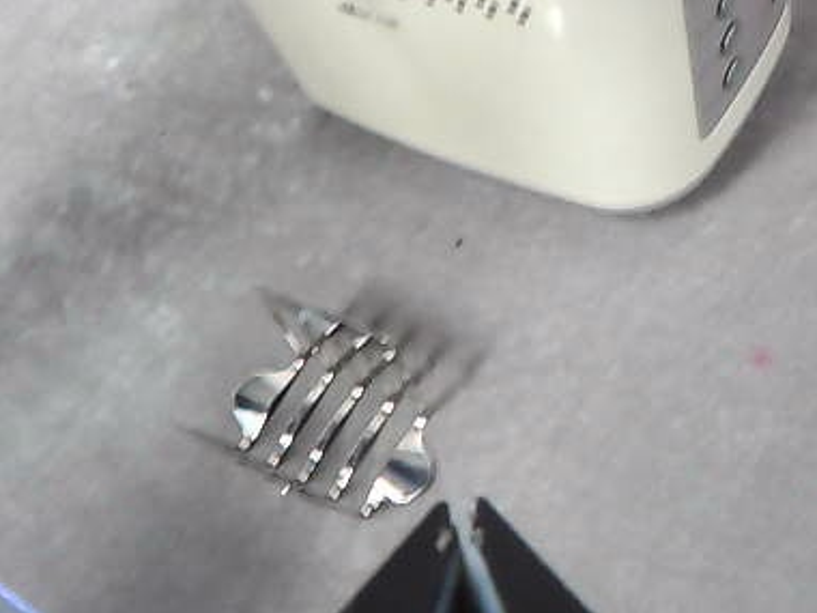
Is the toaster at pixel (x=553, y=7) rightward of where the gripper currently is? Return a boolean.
true
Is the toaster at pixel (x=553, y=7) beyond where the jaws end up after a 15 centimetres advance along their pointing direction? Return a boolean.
true
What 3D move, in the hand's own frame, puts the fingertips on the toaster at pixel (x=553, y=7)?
right: 3.1 centimetres / up: 5.8 centimetres / forward: 24.5 centimetres
